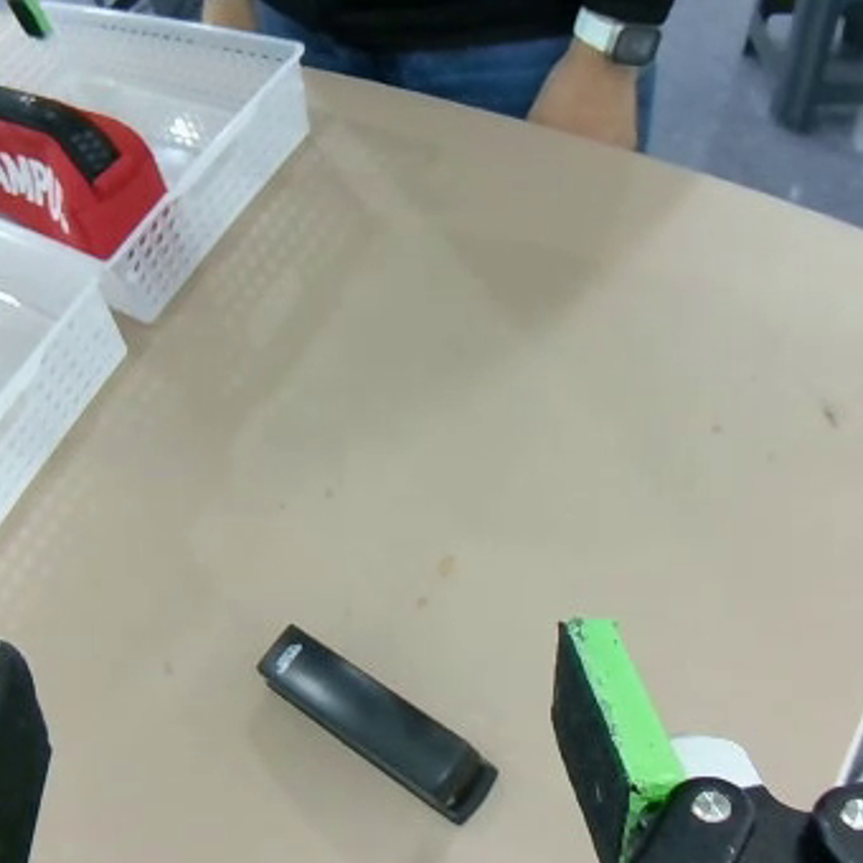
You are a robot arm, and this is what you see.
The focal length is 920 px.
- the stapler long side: 12 centimetres
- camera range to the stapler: 39 centimetres
